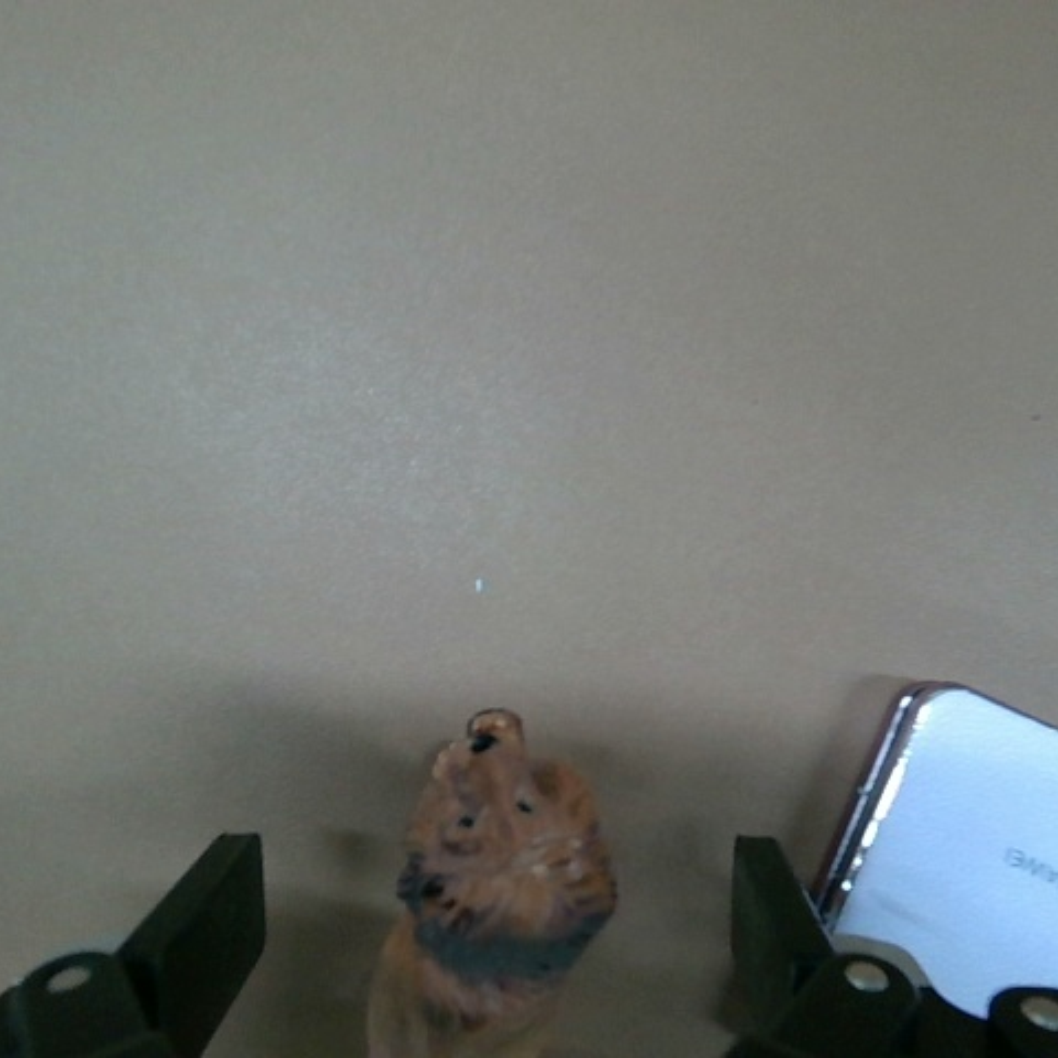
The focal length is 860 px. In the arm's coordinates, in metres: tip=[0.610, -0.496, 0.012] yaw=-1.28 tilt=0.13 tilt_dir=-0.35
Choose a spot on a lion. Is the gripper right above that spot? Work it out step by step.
Lion: pixel (494, 893)
Where the gripper would land: (499, 861)
Offset right in the image ≈ -0.001 m
Offset up in the image ≈ 0.012 m (measured in the arm's xy plane; from this camera angle, the point appears below the landing spot)
Image right, in the arm's axes = (cos(yaw), sin(yaw)) = (cos(-1.28), sin(-1.28)) = (0.287, -0.958)
Image up, in the arm's axes = (-sin(yaw), cos(yaw)) = (0.958, 0.287)
Move = offset right · image right + offset up · image up = -0.001 · (0.287, -0.958) + 0.012 · (0.958, 0.287) = (0.011, 0.004) m
Target = tip + move = (0.610, -0.496) + (0.011, 0.004) = (0.621, -0.492) m
Distance to move = √(0.011² + 0.004²) = 0.012 m
Lined up (within 0.02 m)? 0.012 < 0.02, so yes
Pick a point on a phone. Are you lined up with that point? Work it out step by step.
Phone: pixel (1032, 871)
Where the gripper would land: (499, 861)
Offset right in the image ≈ 0.116 m
Offset up in the image ≈ -0.012 m
Image right, in the arm's axes = (cos(yaw), sin(yaw)) = (cos(-1.28), sin(-1.28)) = (0.287, -0.958)
Image up, in the arm's axes = (-sin(yaw), cos(yaw)) = (0.958, 0.287)
Move = offset right · image right + offset up · image up = 0.116 · (0.287, -0.958) + (-0.012) · (0.958, 0.287) = (0.022, -0.115) m
Target = tip + move = (0.610, -0.496) + (0.022, -0.115) = (0.632, -0.611) m
Distance to move = √(0.022² + (-0.115)²) = 0.117 m
Lined up (within 0.02 m)? 0.117 ≥ 0.02, so no
